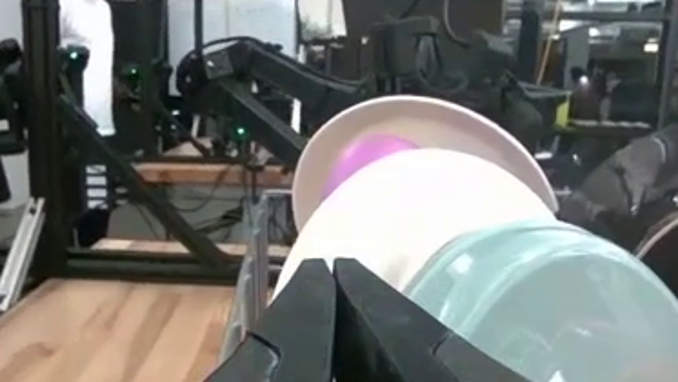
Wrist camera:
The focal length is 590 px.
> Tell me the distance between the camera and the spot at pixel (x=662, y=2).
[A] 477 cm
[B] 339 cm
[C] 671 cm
[A] 477 cm
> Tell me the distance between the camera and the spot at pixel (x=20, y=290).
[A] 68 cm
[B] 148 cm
[A] 68 cm
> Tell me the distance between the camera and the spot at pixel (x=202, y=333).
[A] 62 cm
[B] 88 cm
[A] 62 cm
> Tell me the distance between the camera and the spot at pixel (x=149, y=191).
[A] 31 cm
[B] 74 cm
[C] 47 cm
[B] 74 cm
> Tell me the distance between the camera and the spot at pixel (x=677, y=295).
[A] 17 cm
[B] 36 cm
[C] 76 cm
[B] 36 cm
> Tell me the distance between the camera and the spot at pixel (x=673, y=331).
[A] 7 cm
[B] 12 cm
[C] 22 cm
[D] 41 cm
[C] 22 cm
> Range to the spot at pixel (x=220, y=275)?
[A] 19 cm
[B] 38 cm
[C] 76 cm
[C] 76 cm
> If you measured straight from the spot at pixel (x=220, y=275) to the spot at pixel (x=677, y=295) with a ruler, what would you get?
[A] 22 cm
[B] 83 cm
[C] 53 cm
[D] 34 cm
[C] 53 cm
